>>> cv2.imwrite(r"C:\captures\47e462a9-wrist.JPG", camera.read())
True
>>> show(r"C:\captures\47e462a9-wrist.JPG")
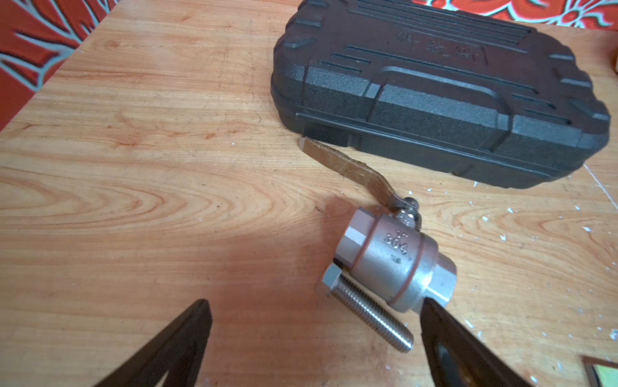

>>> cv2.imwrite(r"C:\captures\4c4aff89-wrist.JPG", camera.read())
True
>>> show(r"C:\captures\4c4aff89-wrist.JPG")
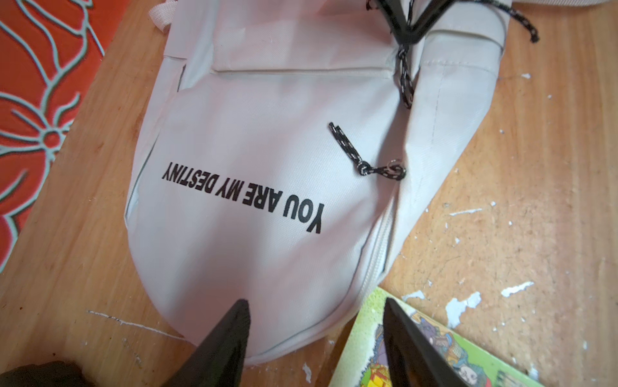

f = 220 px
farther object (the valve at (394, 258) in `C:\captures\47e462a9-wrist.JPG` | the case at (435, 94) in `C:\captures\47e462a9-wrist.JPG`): case
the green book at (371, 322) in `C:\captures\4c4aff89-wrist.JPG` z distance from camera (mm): 150
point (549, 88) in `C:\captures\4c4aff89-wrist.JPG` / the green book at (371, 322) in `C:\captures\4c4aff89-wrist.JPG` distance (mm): 206
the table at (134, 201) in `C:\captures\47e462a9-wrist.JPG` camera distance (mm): 170
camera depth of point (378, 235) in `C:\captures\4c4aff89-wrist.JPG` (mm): 132
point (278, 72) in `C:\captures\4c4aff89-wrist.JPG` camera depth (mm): 216
